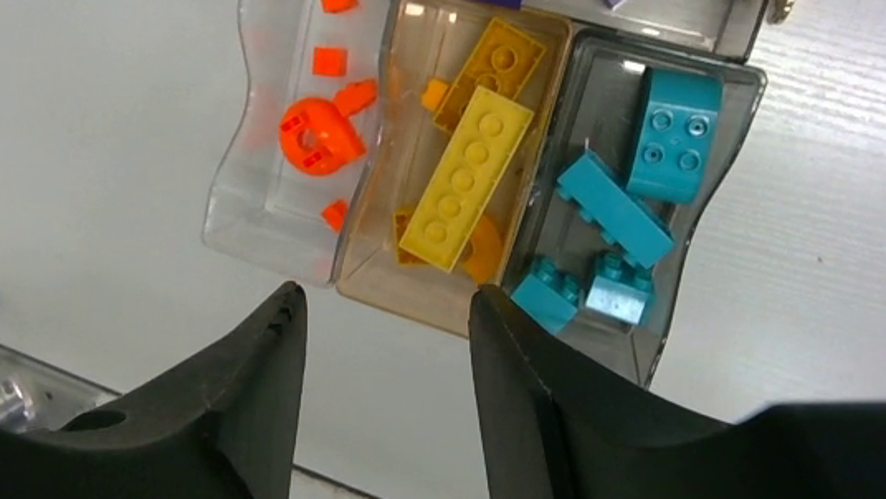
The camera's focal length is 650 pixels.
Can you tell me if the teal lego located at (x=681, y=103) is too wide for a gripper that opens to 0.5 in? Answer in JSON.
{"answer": true}
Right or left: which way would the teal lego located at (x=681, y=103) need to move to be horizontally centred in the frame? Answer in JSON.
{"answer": "left"}
